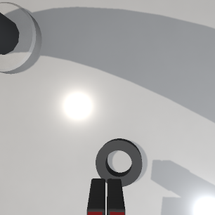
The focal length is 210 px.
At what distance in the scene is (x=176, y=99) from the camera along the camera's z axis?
0.264 m

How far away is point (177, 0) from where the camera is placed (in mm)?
267

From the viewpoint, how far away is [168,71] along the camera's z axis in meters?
0.267

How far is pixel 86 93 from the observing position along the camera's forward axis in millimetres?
280

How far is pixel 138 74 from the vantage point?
0.272 metres

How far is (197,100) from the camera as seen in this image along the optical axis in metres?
0.261

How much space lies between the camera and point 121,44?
275 millimetres

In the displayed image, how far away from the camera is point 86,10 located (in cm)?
28.3
